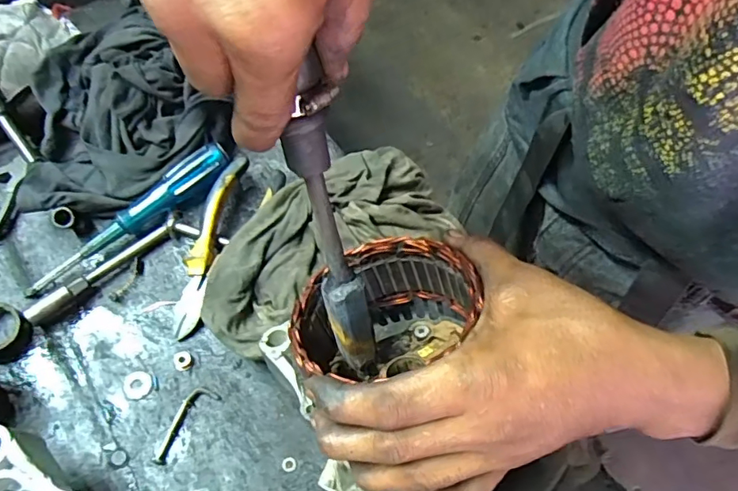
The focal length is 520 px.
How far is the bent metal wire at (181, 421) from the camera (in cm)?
37.0
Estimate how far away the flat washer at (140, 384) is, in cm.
38.5
